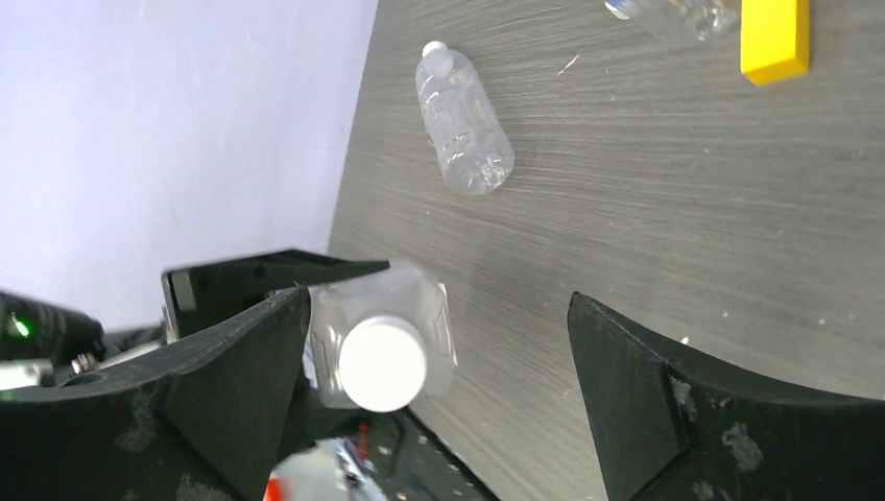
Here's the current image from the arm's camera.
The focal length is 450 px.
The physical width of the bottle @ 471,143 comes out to 2.5 inches.
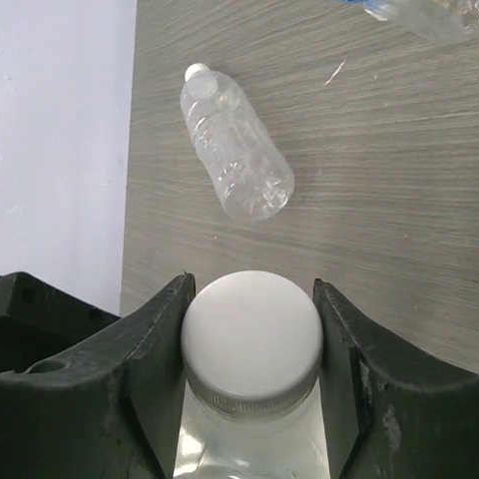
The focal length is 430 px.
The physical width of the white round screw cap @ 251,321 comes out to 1.5 inches.
